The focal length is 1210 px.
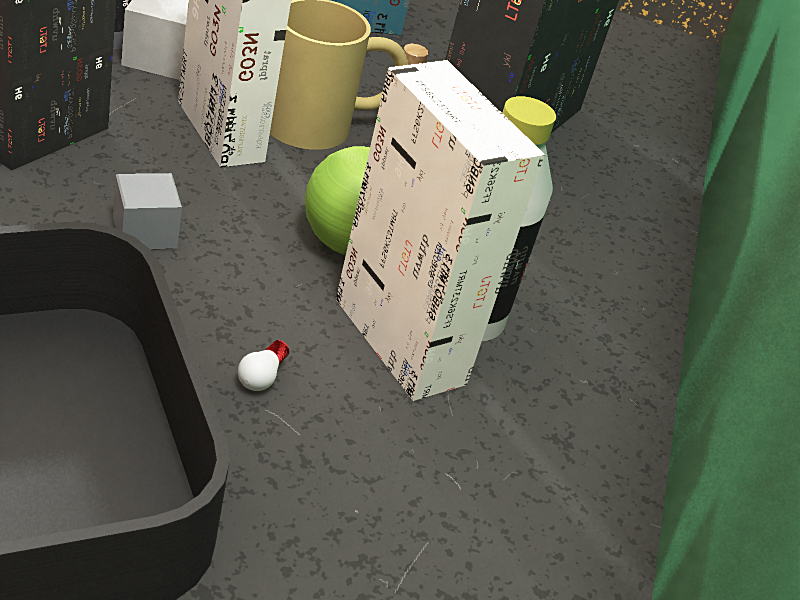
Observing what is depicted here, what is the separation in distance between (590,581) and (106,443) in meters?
0.266

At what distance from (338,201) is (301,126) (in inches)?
5.47

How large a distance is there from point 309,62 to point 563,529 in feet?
1.242

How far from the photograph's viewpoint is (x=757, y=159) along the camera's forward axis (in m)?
0.766

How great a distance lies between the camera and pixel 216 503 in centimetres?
55.8

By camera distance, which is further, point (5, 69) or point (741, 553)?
point (5, 69)

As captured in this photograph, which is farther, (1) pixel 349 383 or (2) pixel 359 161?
(2) pixel 359 161

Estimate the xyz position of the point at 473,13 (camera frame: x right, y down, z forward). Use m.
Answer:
(0.051, -0.200, 0.843)

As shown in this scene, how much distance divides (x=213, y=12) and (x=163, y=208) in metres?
0.154

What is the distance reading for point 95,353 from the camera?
68.4cm

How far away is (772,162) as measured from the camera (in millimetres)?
713

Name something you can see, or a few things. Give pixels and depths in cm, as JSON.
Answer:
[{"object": "cube", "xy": [155, 36], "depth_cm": 90.7}, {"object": "bulb", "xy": [262, 366], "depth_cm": 67.9}]

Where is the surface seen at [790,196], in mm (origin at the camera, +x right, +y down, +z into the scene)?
(204, -54, 631)

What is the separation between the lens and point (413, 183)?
663 millimetres

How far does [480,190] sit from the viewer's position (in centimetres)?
61.6

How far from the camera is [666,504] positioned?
0.683 m

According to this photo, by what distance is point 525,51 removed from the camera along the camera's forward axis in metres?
0.834

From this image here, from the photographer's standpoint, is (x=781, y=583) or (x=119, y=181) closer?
(x=781, y=583)
